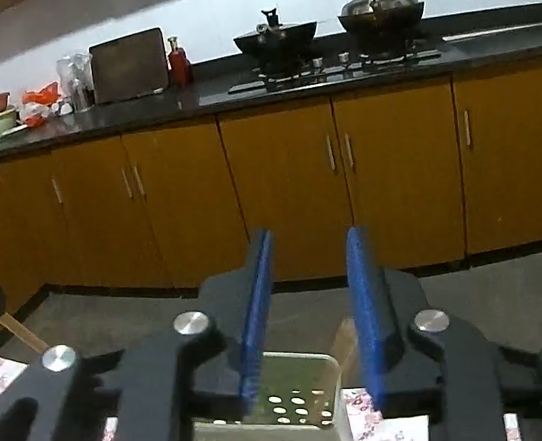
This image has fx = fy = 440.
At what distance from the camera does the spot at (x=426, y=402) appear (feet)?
Roughly 0.2 feet.

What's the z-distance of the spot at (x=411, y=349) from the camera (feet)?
Depth: 0.3 feet.

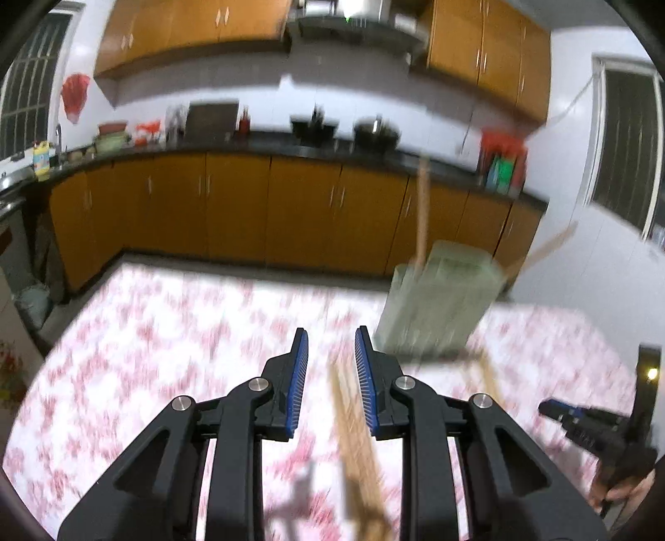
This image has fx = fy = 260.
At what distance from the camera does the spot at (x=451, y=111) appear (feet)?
Roughly 5.2 feet.

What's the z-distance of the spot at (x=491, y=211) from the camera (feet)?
Depth: 4.7 feet.

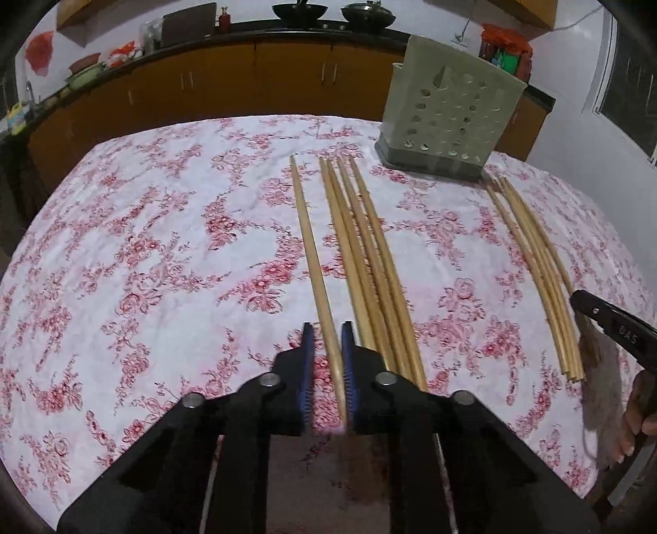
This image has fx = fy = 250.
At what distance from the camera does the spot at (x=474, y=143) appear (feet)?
Roughly 0.7 feet.

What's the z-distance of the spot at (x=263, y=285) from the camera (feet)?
Depth: 0.5 feet.

